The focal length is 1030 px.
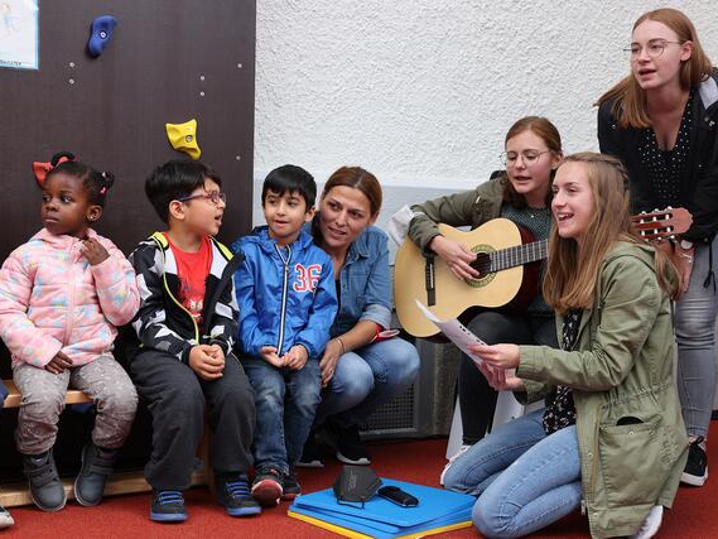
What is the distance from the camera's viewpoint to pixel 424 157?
3.91 m

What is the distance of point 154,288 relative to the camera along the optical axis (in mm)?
2843

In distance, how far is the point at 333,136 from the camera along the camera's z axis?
12.2 ft

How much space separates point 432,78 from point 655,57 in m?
1.08

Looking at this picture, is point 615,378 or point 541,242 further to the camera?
point 541,242

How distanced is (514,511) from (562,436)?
22 cm

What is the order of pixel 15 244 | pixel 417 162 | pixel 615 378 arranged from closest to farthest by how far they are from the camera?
pixel 615 378 → pixel 15 244 → pixel 417 162

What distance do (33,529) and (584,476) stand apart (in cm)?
135

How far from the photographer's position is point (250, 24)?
10.7 feet

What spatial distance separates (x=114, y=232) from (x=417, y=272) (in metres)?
1.01

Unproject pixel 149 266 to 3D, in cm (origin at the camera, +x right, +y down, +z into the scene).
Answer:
(-58, -1, 285)

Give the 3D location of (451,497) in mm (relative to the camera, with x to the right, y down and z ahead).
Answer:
(246, 611, 2755)

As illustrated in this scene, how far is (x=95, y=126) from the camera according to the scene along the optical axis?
304cm

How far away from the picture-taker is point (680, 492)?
3026 millimetres

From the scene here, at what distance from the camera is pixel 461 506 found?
8.82 ft

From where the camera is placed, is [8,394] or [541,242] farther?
[541,242]

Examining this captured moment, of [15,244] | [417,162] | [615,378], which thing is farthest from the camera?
[417,162]

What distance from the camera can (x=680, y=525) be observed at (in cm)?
270

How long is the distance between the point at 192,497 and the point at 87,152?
105cm

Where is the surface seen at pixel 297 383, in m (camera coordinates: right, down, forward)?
(-0.18, 0.32, 2.94)

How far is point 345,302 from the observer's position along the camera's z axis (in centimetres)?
324

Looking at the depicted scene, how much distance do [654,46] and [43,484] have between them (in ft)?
6.92
